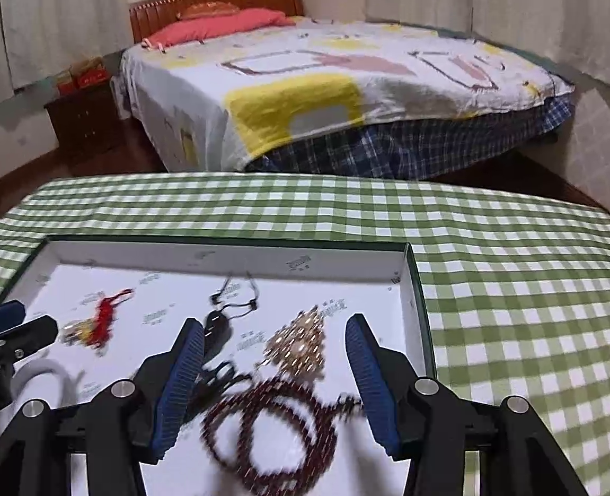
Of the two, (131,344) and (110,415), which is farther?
(131,344)

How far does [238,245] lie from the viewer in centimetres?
22.9

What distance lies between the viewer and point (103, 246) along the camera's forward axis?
244 mm

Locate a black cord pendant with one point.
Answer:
(218, 327)

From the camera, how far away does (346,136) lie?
0.490m

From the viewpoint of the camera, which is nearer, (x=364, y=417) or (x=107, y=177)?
(x=364, y=417)

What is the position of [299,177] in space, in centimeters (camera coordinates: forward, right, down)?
(39.0, -0.6, -8.5)

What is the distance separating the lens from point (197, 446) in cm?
14.7

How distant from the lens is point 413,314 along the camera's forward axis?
7.38 inches

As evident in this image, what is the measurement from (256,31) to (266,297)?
1805 mm

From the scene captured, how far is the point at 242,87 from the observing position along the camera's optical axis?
43.0 cm

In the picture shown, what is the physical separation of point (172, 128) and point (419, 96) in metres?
0.542

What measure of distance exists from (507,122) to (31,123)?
2.687 meters

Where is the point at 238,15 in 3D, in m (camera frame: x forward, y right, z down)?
(1.640, -0.382, -1.463)

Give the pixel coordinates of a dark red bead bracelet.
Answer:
(271,441)

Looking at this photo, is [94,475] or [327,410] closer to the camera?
[94,475]

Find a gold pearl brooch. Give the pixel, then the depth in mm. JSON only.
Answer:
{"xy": [299, 344], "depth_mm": 197}

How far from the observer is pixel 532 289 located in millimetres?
219

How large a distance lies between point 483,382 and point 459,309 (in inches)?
2.32

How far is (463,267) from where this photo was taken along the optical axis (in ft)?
0.813

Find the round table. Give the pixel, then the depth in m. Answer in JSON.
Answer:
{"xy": [536, 287], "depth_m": 0.220}
